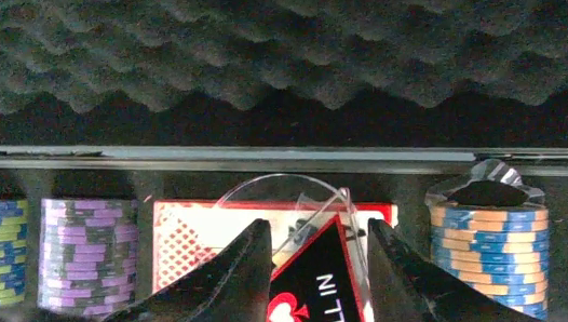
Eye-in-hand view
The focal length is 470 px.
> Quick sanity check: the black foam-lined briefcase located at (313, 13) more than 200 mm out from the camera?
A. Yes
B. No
B
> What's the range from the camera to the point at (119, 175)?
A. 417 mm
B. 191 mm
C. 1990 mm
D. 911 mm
B
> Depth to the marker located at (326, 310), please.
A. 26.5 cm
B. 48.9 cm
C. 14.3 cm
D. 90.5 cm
C
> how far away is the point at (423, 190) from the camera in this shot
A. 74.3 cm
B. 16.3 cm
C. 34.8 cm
B
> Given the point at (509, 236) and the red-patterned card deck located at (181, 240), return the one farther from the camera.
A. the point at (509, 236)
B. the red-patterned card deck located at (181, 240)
B
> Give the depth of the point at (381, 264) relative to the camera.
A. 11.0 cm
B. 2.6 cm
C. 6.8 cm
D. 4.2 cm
A
